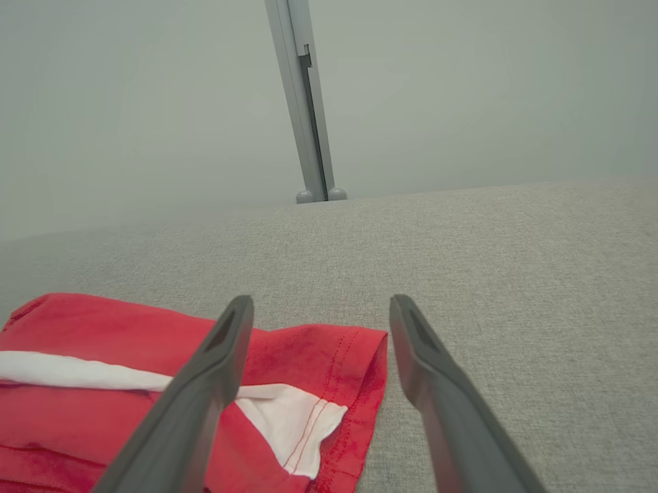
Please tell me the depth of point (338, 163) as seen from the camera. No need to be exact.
71 cm
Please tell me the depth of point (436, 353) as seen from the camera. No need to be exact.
8 cm
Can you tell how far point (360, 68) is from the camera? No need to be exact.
61 cm
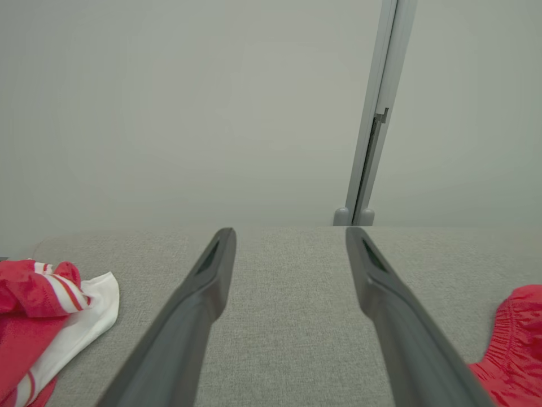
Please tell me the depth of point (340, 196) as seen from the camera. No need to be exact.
74 cm
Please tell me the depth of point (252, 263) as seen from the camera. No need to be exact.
33 cm
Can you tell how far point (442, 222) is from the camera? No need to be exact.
78 cm
